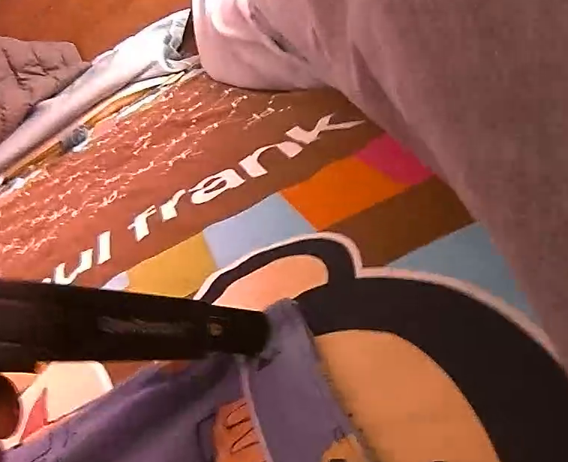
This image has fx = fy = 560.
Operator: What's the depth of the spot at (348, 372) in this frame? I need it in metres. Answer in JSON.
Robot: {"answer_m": 0.216}
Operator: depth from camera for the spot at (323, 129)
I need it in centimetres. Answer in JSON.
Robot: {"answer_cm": 45.8}
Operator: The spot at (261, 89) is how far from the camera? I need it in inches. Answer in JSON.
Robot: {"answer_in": 27.8}
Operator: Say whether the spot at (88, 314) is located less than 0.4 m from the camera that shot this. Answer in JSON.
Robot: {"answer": true}
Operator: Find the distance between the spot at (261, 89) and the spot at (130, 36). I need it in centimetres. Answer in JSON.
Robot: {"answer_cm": 114.2}
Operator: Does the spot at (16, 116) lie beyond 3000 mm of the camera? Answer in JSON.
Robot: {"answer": false}
